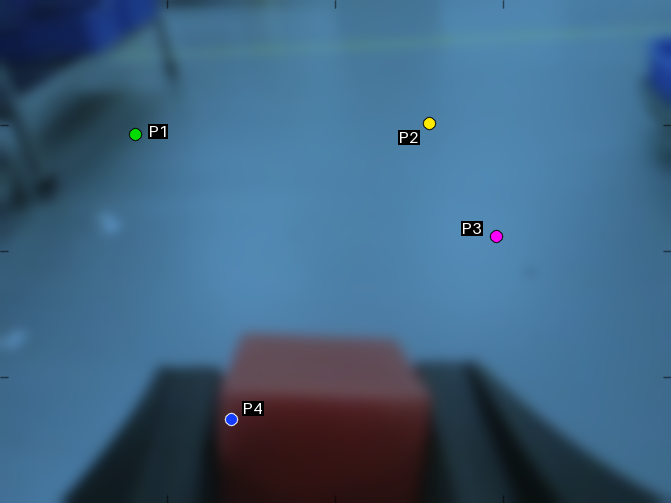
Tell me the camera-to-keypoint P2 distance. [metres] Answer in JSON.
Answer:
{"estimate_m": 2.54}
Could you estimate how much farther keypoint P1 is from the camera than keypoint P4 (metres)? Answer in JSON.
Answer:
{"estimate_m": 2.66}
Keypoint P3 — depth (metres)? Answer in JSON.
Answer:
{"estimate_m": 1.82}
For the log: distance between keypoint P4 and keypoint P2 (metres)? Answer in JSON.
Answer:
{"estimate_m": 2.54}
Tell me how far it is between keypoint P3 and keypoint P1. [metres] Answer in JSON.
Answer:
{"estimate_m": 1.77}
